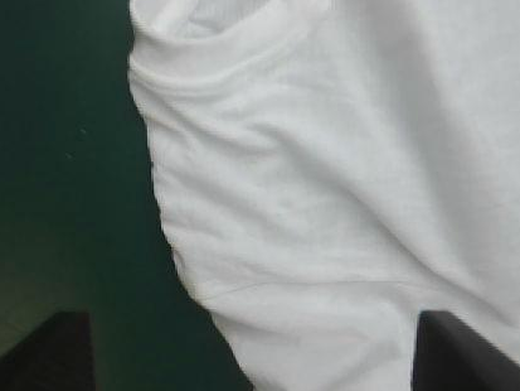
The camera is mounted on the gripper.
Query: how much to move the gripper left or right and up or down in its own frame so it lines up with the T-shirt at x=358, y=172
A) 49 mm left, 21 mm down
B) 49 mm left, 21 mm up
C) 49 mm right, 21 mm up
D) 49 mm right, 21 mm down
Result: D
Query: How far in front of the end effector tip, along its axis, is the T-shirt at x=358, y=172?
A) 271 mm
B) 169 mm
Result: B
